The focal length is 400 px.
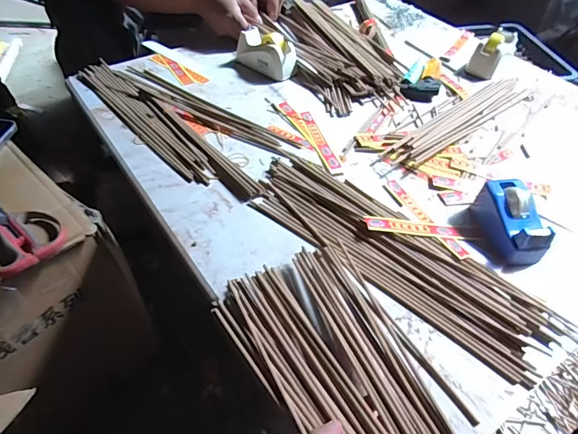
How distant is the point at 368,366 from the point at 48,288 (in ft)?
1.419

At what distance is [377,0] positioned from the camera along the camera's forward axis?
1001mm

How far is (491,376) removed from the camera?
15.49 inches

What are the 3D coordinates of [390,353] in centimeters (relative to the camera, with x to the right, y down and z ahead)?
(9.3, 12.5, 37.0)

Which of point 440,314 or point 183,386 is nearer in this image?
point 440,314

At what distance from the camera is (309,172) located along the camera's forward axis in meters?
0.571

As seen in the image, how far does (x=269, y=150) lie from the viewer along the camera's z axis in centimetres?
60.2

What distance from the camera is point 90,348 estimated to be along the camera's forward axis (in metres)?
0.770

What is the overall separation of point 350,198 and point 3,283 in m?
0.442

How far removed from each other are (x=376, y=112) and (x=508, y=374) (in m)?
0.441

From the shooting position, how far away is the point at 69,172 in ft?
3.804

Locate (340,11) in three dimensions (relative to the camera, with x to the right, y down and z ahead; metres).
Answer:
(0.121, -0.487, 0.958)

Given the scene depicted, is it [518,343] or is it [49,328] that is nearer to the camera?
[518,343]

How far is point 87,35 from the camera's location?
855mm

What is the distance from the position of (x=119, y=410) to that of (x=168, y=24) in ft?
3.408

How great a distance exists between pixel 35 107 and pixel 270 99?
3.554 feet

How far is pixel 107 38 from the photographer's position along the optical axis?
34.22 inches

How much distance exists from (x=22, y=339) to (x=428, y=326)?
1.709 feet

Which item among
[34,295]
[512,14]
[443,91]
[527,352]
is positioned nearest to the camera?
[527,352]

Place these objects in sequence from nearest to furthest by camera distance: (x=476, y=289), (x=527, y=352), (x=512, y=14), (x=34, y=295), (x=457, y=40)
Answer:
(x=527, y=352), (x=476, y=289), (x=34, y=295), (x=457, y=40), (x=512, y=14)

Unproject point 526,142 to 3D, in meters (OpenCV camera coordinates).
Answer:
(0.377, -0.117, 0.640)

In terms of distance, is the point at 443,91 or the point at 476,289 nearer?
the point at 476,289

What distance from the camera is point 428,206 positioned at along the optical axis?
1.782 feet
